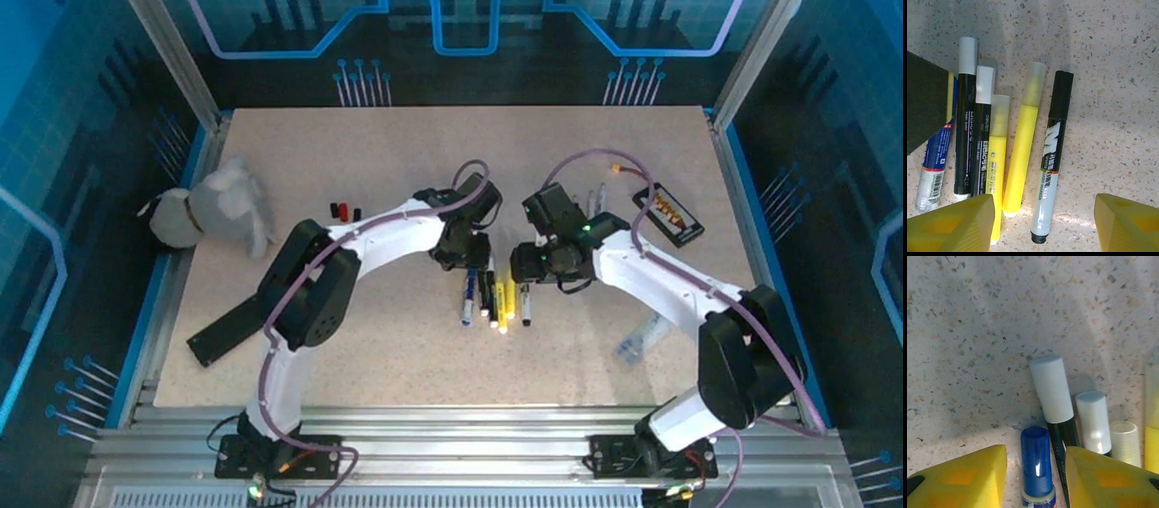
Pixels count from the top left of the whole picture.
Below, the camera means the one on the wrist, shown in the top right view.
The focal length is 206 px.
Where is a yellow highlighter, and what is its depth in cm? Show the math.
Pixel: (1022, 152)
Edge pixels: (1009, 216), (1037, 63)
Span in pixels = √((1037 − 1009)² + (216 − 63)²) = 156 px
Real span ≈ 13.3 cm
Distance = focal length × real span ÷ span in pixels = 206 × 13.3 ÷ 156 = 17.6 cm
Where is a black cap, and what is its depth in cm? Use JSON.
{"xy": [1061, 95], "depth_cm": 16.3}
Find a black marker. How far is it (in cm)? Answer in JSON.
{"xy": [1051, 168], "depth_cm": 16.5}
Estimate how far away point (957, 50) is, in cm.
18.8
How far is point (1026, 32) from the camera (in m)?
0.176
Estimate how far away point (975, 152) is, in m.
0.178
